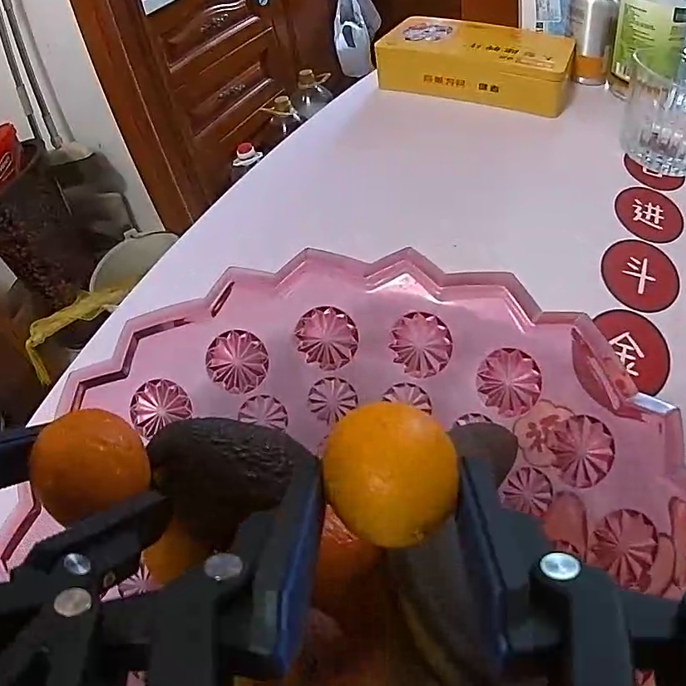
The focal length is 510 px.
Input: What gripper opening do I need for the orange at <388, 461>?
Output: 30mm
Input: The pink-red patterned tray at <301, 344> — depth?
Output: 229mm
Input: How far off is the yellow box at <453, 59> from whoever took this picture?
Output: 410mm
Input: how far is the orange at <388, 461> from the pink-red patterned tray at <301, 344> in real life
Output: 132mm
